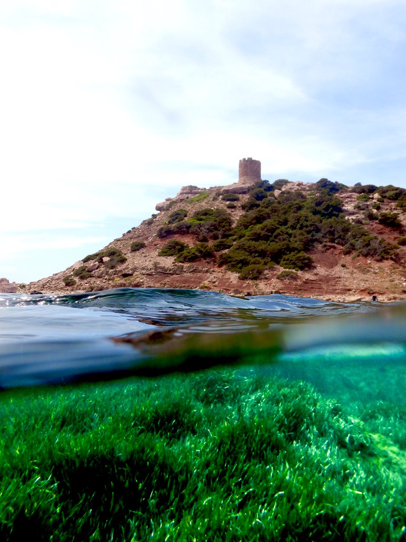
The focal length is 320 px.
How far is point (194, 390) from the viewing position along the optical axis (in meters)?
5.88

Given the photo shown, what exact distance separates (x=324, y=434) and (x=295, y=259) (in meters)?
25.9

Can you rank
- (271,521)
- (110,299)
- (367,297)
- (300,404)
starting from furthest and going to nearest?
1. (367,297)
2. (110,299)
3. (300,404)
4. (271,521)

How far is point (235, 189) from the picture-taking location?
51875 mm

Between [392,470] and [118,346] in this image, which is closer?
[392,470]

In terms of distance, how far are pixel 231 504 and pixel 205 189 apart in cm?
5964

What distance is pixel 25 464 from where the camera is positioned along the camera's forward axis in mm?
2902

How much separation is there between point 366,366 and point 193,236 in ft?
99.5

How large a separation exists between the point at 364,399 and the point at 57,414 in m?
5.50

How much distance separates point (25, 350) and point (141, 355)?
228cm

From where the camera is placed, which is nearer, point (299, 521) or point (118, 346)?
point (299, 521)

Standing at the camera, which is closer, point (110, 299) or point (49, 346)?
point (49, 346)

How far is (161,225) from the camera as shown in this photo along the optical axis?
45.7 m

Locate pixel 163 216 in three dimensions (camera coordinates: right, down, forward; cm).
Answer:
(-614, -855, 5062)

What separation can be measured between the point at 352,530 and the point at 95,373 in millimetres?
5787

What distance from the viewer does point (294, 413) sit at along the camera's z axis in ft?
15.8

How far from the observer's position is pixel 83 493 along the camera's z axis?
2.77 metres

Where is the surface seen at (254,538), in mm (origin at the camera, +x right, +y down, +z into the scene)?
(374, 1935, 2330)

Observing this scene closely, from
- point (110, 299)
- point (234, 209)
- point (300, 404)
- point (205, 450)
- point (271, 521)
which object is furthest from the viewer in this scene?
point (234, 209)

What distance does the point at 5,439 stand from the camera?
11.6 ft

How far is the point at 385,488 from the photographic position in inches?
136

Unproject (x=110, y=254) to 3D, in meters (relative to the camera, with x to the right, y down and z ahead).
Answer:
(-10.95, -1.90, 38.19)

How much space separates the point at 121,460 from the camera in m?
3.06
